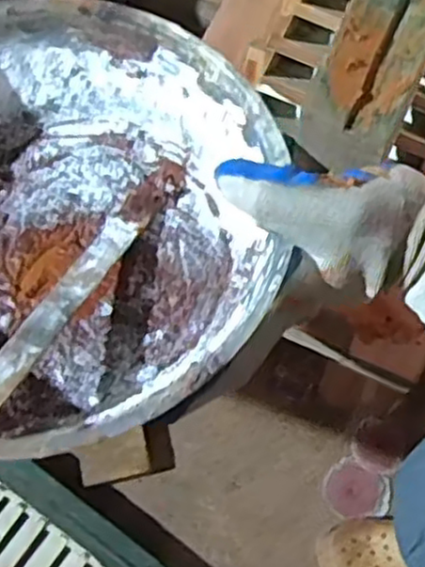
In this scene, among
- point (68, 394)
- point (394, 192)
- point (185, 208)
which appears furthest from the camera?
point (185, 208)

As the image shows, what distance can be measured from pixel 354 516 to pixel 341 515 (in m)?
0.021

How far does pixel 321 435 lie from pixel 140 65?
996 millimetres

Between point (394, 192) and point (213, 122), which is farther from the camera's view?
point (213, 122)

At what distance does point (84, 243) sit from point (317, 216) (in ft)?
0.437

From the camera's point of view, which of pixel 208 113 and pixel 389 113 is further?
pixel 208 113

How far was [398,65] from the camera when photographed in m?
0.307

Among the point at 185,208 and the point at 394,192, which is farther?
the point at 185,208

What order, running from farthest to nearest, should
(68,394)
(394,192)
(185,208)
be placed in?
(185,208) → (68,394) → (394,192)

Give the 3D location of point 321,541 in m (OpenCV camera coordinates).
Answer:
(0.175, 0.413, 1.159)

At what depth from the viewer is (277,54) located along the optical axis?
0.638m

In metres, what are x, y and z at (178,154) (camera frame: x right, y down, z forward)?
(-0.018, -0.068, 0.387)

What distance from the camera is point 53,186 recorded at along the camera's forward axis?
0.383 m

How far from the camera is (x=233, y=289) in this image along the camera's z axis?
339mm

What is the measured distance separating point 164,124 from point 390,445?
98.5 centimetres

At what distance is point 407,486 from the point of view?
107.4 cm

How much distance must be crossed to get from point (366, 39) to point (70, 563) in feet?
3.339

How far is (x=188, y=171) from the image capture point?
38.1 centimetres

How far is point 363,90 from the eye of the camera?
0.984 ft

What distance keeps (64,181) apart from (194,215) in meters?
0.071

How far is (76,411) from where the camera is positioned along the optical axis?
337mm

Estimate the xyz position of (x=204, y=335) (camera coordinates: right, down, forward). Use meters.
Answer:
(-0.003, 0.024, 0.338)

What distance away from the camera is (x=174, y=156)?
0.387 meters
